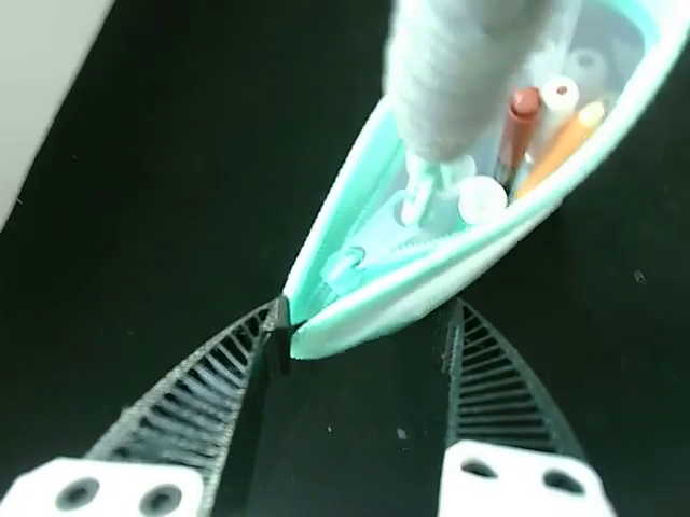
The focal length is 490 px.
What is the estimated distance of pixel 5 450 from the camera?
0.316 metres

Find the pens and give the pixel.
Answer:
[561,145]

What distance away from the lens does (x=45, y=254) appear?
1.157ft

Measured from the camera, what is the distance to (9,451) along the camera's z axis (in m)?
0.317

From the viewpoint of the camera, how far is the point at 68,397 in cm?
33.9

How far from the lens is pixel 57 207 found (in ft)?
1.181

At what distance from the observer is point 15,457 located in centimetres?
31.9
